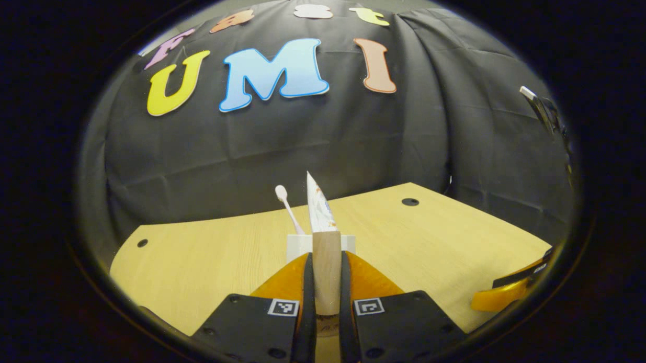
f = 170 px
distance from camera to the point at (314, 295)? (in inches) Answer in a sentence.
The point at (314, 295) is at a depth of 3.0 inches.
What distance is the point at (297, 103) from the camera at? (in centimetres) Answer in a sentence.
Relative to the camera, the point at (297, 103) sits at a depth of 50.2 centimetres.
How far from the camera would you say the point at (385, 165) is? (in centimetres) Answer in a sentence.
The point at (385, 165) is at a depth of 62.6 centimetres.
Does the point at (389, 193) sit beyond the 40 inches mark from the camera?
no
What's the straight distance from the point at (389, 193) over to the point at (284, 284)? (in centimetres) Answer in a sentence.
Going straight from the point at (389, 193) to the point at (284, 284) covers 50.1 centimetres.
